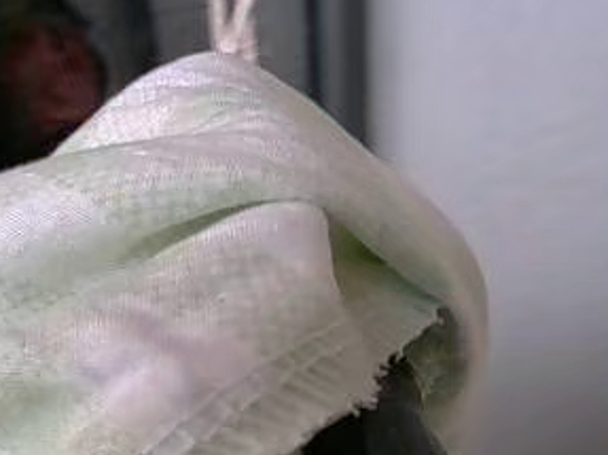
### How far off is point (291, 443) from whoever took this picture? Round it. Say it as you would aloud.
six centimetres

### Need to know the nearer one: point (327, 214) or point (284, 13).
point (327, 214)

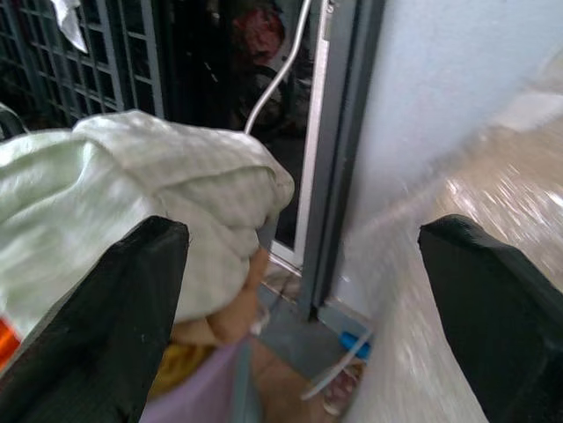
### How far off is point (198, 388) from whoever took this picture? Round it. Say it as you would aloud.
thirty centimetres

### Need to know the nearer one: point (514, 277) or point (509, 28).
point (514, 277)

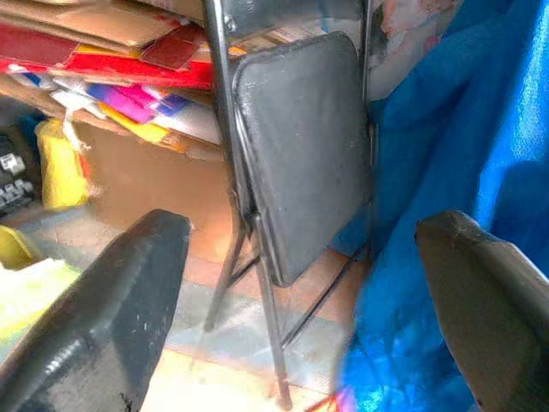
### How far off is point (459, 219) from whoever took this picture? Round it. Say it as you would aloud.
nine centimetres

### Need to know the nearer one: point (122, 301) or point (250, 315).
point (122, 301)

